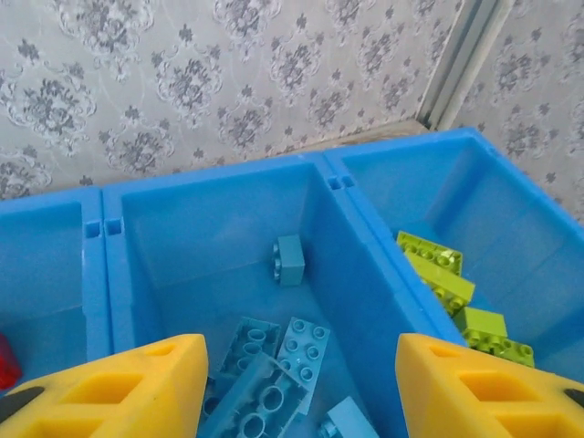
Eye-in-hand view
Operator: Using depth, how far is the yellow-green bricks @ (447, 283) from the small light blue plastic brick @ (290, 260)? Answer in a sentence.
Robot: Measured point to point, the yellow-green bricks @ (447, 283) and the small light blue plastic brick @ (290, 260) are 13.3 centimeters apart.
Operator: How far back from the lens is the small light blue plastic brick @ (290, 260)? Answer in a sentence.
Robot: Relative to the camera, the small light blue plastic brick @ (290, 260) sits at a depth of 29.7 centimeters.
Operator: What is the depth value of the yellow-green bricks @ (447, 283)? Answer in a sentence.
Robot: Measured from the camera, the yellow-green bricks @ (447, 283) is 29.9 centimeters away.
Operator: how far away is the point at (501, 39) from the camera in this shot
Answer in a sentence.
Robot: Looking through the camera, the point at (501, 39) is about 45.4 centimeters away.
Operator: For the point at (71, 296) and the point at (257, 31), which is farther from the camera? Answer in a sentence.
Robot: In terms of distance to the camera, between the point at (71, 296) and the point at (257, 31) the larger belongs to the point at (257, 31).
